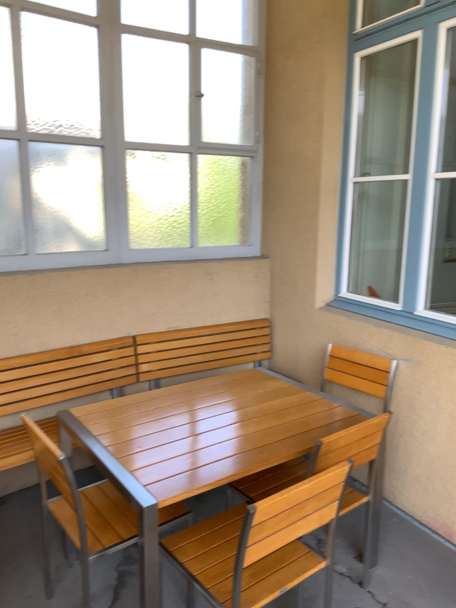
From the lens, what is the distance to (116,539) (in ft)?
6.36

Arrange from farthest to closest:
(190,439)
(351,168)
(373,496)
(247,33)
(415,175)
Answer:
(247,33) > (351,168) > (415,175) > (373,496) > (190,439)

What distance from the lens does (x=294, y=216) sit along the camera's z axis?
350cm

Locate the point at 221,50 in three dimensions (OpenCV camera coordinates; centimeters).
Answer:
(-4, -170, 347)

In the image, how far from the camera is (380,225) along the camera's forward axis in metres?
3.66

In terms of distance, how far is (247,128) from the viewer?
12.0 ft

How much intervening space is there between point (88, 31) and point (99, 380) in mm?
2109

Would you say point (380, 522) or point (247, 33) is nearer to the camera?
point (380, 522)

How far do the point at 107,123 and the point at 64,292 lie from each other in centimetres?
109

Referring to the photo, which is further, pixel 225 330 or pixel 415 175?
pixel 225 330

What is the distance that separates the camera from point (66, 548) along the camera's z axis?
2.46m

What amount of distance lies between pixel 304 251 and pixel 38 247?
5.61 ft

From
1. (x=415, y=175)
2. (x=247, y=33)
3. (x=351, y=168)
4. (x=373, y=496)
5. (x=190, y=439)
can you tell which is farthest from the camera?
(x=247, y=33)

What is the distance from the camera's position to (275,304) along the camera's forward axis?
12.4ft

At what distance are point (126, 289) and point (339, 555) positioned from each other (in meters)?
1.94

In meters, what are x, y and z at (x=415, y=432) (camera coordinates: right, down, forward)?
(1.00, 0.72, 2.69)

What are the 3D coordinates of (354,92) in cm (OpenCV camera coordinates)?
(79, -127, 315)

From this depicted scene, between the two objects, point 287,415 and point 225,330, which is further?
point 225,330

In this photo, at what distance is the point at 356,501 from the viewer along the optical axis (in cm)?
213

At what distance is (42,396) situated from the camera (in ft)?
9.64

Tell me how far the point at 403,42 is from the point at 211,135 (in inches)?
52.6

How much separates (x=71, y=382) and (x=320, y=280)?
5.58 feet

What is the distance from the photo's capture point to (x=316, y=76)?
3195mm
